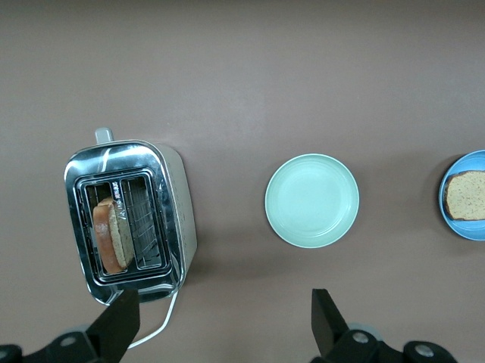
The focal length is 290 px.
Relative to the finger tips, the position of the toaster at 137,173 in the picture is higher.
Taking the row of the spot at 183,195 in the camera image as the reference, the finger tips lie below it.
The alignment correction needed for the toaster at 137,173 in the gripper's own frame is 0.147m left and 0.055m up.
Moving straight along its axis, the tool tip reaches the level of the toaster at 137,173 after 0.269m.
